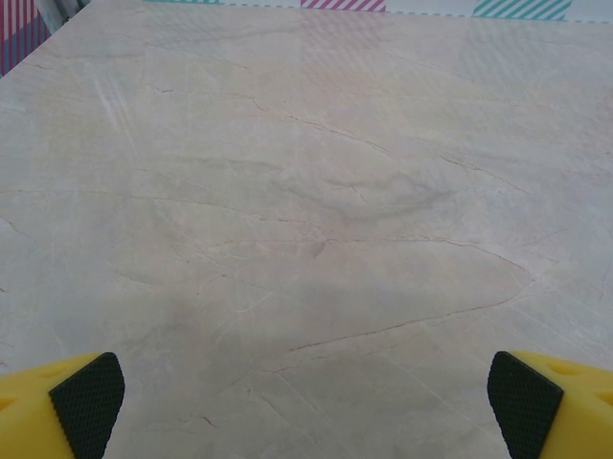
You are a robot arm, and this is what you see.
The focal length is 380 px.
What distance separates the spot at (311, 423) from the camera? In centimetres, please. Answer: Estimated at 13.8 centimetres.
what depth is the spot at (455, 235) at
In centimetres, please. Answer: It's 19.1 centimetres away.
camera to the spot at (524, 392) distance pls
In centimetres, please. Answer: Close to 8.0 centimetres.
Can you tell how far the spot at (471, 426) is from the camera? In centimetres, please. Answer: The depth is 13.7 centimetres.
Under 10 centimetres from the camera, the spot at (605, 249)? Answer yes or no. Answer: No.
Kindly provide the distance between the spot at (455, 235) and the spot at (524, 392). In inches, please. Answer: Estimated: 4.7 inches.
